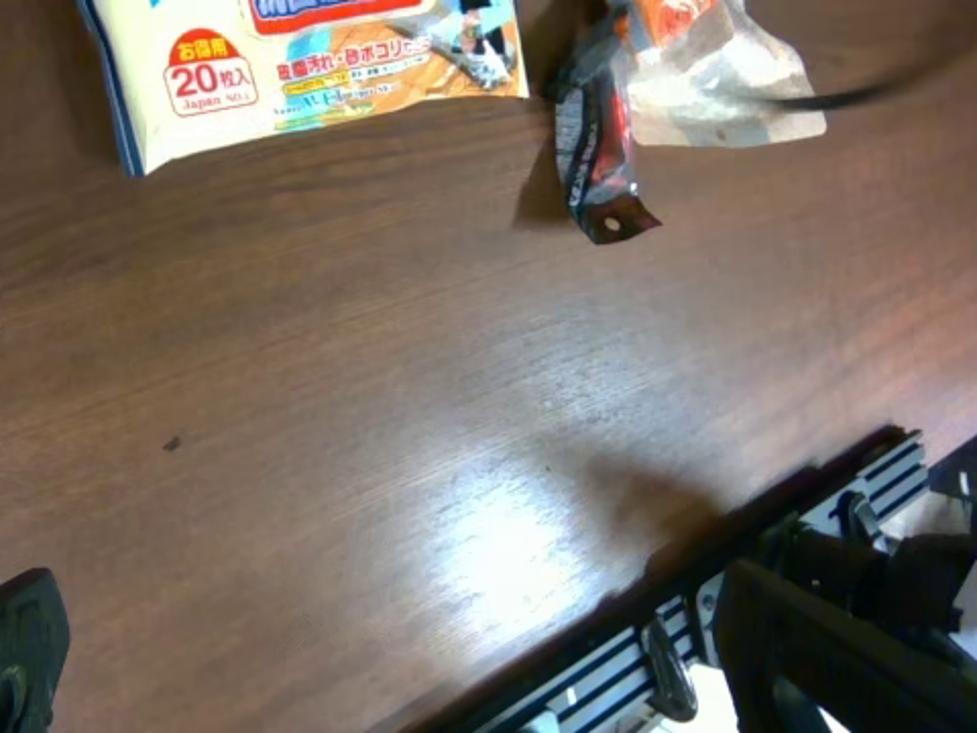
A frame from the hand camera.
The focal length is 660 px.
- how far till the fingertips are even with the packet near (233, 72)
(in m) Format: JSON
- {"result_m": 0.252}
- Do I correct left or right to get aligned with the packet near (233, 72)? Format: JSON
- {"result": "left"}
